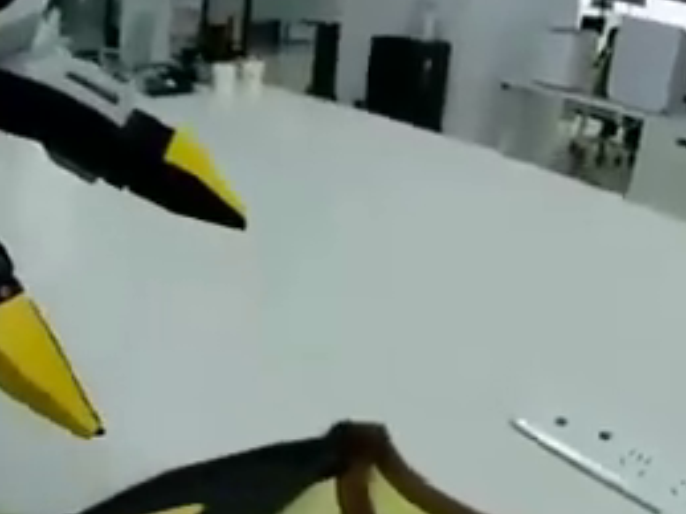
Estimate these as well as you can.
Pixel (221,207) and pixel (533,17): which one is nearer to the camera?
pixel (221,207)
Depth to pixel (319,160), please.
945mm
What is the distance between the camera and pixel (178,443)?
345mm
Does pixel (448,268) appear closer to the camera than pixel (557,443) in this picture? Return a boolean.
false
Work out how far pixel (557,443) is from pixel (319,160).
691mm
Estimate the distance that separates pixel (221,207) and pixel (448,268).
391mm
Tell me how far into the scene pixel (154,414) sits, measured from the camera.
368mm
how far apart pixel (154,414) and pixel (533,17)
3043mm
